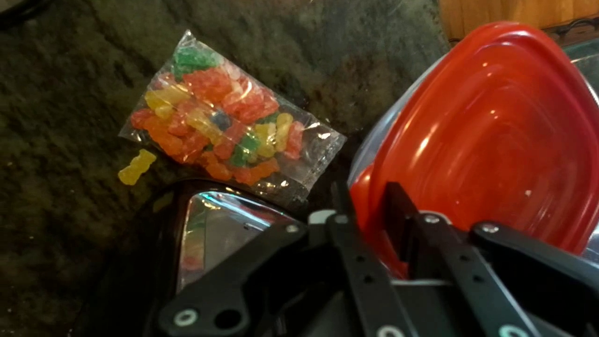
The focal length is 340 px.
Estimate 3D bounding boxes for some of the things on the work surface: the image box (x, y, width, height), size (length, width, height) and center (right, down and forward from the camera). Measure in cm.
- bag of gummy candy: [119, 31, 226, 174]; [13.6, 7.8, 2.0]; [-4.2, -2.6, 25.2] cm

